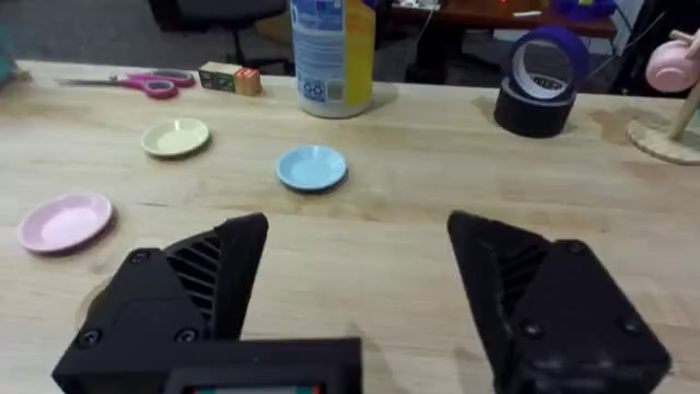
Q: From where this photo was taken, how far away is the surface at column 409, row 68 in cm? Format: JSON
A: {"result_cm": 143.6}
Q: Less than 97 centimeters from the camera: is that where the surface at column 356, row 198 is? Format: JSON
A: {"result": true}
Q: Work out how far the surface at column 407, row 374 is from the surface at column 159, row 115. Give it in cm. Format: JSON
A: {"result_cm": 46.6}
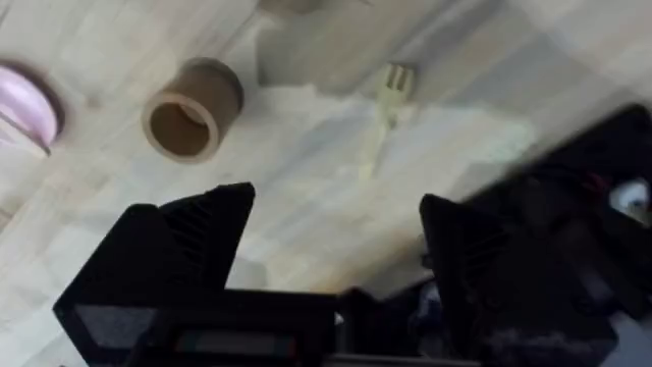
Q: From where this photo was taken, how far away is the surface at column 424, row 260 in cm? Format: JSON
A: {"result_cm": 40.2}
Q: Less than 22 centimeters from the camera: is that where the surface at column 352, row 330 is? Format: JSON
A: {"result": false}
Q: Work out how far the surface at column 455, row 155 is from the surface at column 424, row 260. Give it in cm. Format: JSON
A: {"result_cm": 13.0}
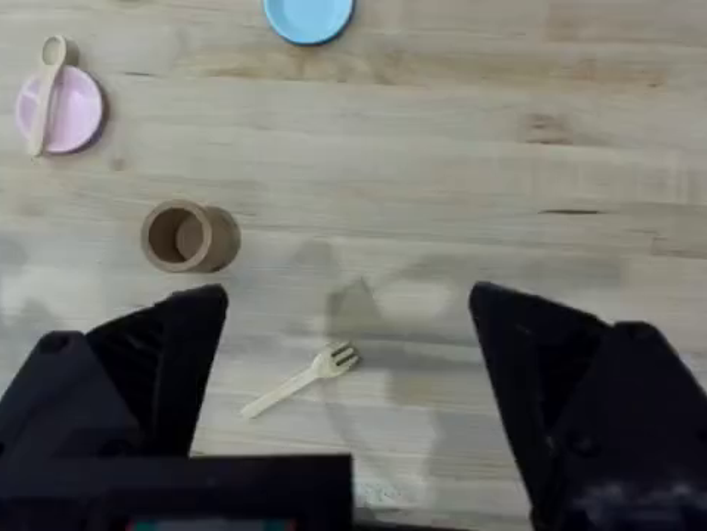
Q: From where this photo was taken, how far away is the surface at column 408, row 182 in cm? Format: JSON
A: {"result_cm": 47.4}
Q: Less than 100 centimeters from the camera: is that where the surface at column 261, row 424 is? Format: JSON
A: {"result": true}
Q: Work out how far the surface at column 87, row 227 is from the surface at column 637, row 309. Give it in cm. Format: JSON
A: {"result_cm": 48.8}
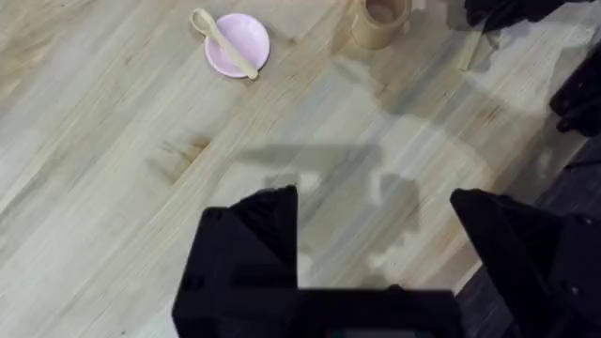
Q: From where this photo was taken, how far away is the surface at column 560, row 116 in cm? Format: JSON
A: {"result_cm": 43.5}
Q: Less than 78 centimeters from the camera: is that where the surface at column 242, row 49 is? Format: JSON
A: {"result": true}
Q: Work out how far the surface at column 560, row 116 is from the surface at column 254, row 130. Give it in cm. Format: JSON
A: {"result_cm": 38.9}
